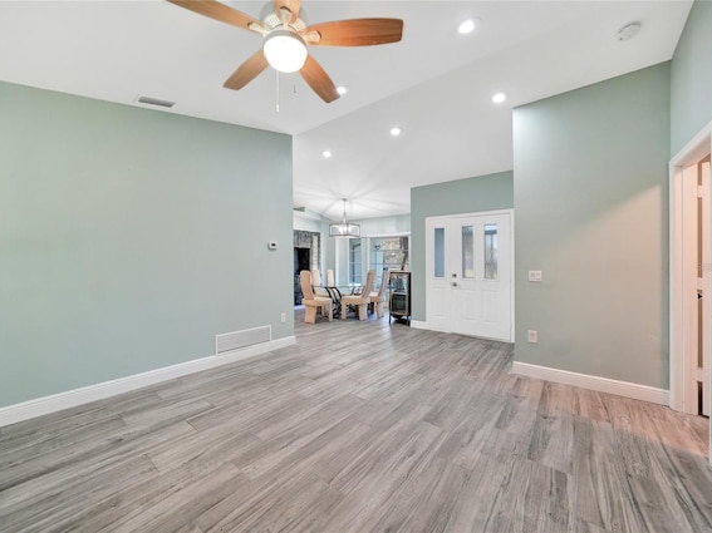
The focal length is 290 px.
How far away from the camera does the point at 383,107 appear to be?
3404mm

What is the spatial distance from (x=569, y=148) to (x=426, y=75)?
1.65 m

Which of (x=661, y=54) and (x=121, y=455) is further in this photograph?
(x=661, y=54)

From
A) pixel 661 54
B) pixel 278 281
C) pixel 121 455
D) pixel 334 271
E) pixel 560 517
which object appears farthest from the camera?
pixel 334 271

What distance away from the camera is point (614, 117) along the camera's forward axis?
113 inches

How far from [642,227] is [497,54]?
6.62ft

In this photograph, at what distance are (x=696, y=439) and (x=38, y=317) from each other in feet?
17.0

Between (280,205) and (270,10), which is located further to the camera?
(280,205)

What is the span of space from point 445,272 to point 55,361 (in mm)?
5348

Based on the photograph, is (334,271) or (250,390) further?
(334,271)

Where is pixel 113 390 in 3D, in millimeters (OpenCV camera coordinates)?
(-2366, 1209, 2648)

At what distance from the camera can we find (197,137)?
3247mm

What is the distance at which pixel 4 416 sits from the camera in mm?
2150

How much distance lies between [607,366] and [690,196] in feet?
5.31

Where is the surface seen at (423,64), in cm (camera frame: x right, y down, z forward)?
(57, -176, 254)

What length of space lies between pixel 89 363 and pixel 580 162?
5136mm

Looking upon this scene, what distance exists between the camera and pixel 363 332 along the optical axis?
528 cm

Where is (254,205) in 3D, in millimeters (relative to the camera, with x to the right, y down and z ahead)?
(-1388, -827, 3790)

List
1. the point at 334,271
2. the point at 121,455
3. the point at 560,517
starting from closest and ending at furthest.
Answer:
the point at 560,517 < the point at 121,455 < the point at 334,271

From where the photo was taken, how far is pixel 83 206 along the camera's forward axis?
8.36ft

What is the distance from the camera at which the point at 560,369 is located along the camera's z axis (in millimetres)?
3112

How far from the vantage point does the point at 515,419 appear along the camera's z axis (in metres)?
2.40

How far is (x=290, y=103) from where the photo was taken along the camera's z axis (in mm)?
3083
